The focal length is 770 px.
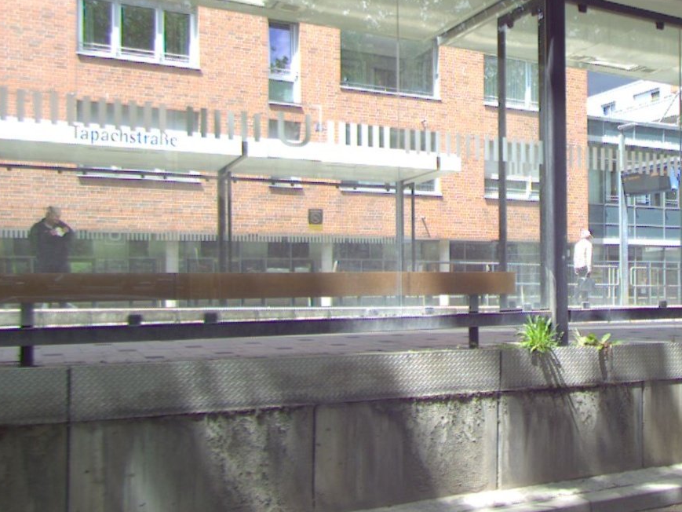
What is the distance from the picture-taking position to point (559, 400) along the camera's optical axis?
193 inches

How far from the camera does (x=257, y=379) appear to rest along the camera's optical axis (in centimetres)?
420

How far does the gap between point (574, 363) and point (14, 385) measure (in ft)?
10.5

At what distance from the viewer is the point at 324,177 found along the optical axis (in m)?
21.5

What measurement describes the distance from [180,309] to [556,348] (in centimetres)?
232

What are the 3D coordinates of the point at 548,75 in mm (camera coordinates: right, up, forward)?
(1382, 1154, 5017)

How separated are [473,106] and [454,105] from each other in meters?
0.76

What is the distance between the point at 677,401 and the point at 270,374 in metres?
3.03

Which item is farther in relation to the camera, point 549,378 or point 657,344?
point 657,344

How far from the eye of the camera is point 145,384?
3989mm

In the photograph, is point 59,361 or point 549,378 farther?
point 549,378

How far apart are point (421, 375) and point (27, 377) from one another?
203cm

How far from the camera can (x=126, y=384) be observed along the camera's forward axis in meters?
3.97

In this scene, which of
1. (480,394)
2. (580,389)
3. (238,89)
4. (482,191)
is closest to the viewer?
(480,394)

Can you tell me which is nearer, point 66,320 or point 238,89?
point 66,320

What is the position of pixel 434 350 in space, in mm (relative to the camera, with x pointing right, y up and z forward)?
(562, -539, 4561)

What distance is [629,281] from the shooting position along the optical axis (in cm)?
1819

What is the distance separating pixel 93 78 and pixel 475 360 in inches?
670

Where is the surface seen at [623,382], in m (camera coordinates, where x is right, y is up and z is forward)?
(1.95, -0.84, 5.08)

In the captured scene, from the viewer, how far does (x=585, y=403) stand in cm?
495

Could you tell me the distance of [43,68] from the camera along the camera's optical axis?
19323 millimetres

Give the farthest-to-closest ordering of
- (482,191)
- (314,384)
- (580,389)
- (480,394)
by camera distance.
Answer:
(482,191), (580,389), (480,394), (314,384)

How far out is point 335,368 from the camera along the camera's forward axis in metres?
4.34
